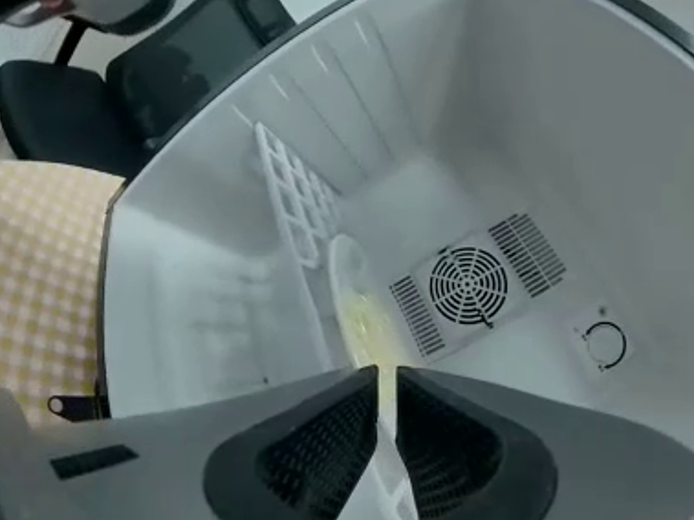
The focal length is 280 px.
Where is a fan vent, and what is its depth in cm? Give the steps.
Pixel: (469, 279)
Opposite edges: (468, 246), (468, 325)
Apparent size = 325 - 246 = 79 px
True size ≈ 8.4 cm
Distance = focal length * true size / apparent size = 280 * 8.4 / 79 = 29.8 cm
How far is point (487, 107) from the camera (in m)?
0.299
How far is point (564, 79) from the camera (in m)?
0.168
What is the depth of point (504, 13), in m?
0.177
